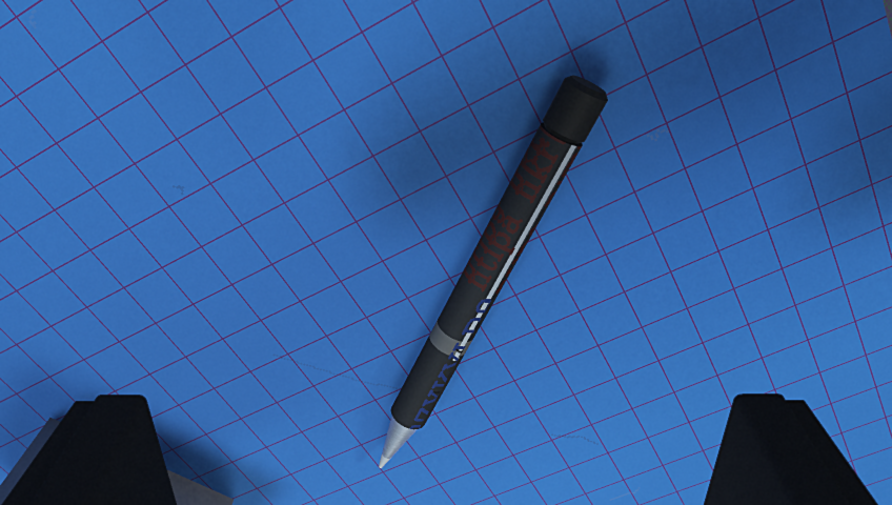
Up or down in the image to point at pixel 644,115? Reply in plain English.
Up in the wrist-cam view.
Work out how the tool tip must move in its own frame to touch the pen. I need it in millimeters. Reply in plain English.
About 11 mm to the right, 2 mm up and 53 mm forward.
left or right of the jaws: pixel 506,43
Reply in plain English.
Right, no doubt.
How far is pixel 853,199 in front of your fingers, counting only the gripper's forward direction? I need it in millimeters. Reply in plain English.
Estimated 62 mm.
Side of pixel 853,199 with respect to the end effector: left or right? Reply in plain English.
It's right for pixel 853,199.
